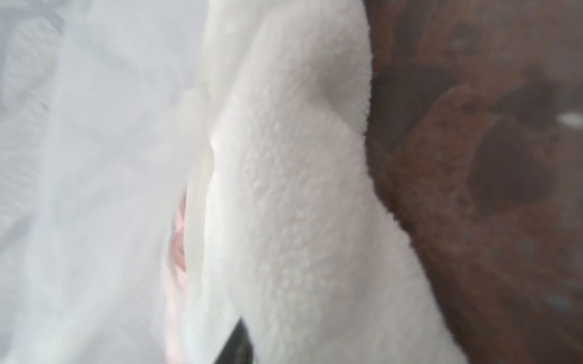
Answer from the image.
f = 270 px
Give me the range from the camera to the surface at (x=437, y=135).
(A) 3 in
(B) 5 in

A

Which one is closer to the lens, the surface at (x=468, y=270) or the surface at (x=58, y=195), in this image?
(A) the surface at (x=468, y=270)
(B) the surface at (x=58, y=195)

A

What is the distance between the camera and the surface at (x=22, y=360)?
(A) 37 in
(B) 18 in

B

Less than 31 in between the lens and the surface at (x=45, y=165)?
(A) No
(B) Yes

B

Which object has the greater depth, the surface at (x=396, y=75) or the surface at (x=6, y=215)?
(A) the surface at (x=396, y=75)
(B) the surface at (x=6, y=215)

B

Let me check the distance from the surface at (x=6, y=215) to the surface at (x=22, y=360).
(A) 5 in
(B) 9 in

B

